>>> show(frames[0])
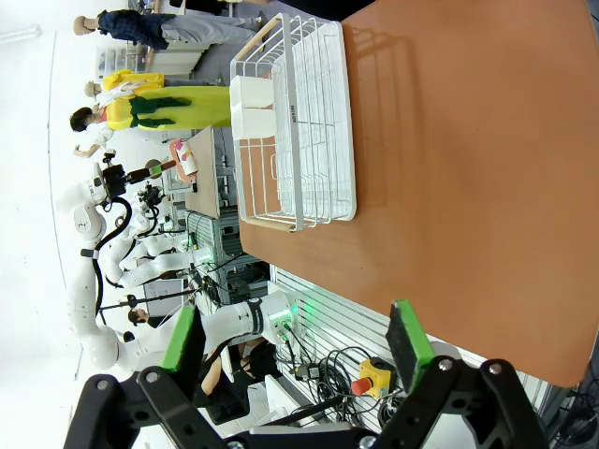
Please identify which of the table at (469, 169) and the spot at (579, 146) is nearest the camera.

spot at (579, 146)

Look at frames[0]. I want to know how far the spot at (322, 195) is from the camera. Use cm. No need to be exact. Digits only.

75

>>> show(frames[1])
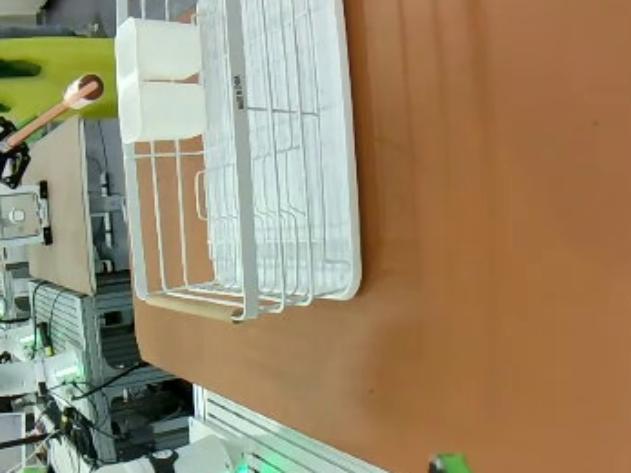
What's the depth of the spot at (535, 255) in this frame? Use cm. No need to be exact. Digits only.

49

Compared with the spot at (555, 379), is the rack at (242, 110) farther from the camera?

yes

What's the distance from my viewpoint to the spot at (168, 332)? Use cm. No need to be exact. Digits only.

113

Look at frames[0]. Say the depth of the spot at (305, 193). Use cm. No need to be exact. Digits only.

83

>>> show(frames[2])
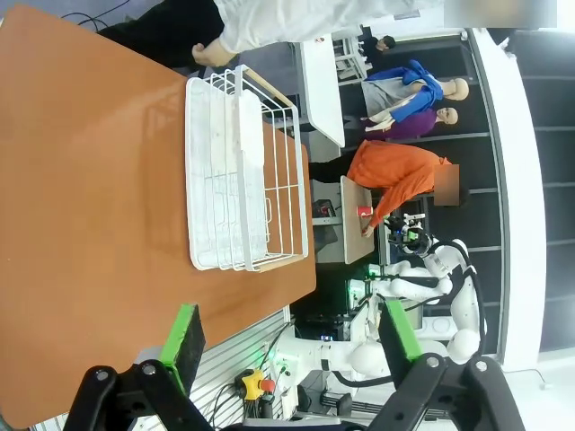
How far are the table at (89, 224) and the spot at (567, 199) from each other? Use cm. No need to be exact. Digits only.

529

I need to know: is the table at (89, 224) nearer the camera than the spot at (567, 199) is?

yes

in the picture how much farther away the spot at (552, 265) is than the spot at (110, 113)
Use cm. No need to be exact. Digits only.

307

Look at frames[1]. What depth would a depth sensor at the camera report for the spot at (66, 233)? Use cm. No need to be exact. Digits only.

218

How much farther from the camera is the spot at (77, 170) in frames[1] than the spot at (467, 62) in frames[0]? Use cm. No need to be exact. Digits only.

166

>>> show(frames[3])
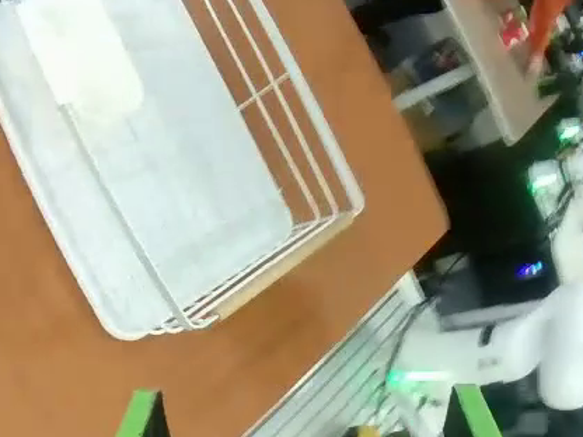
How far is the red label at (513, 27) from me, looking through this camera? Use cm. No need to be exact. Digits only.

209

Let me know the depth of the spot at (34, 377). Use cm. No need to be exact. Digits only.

44

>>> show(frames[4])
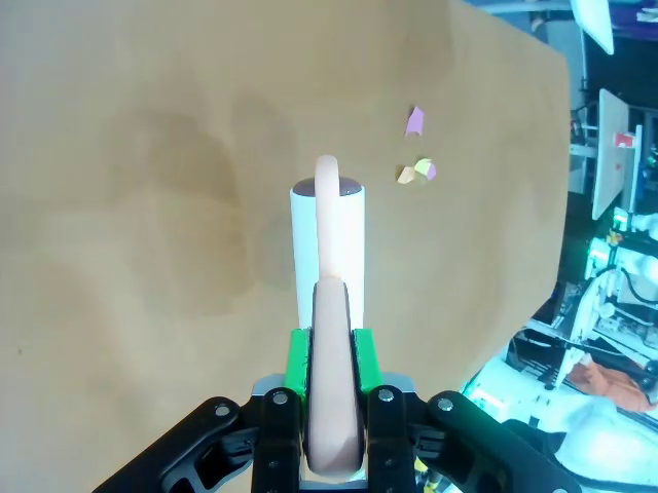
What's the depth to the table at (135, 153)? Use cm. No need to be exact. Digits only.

20

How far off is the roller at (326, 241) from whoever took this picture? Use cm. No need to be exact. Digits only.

18

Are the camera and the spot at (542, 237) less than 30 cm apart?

no

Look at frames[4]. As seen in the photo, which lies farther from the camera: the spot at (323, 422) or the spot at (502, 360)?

spot at (502, 360)

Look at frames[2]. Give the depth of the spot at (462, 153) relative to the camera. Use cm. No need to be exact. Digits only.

430

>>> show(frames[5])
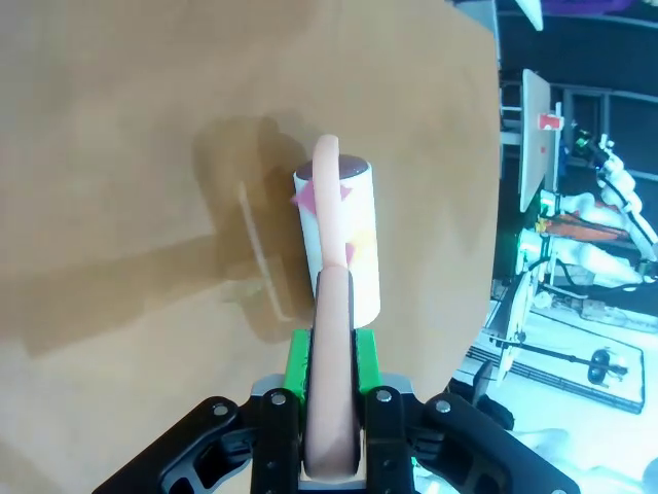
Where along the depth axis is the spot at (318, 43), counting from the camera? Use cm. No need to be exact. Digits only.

21

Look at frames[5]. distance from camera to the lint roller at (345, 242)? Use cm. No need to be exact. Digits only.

18

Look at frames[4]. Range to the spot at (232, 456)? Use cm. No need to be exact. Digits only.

10

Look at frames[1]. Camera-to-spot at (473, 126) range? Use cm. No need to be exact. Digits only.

54

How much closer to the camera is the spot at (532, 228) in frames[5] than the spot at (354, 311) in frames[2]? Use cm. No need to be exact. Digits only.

48

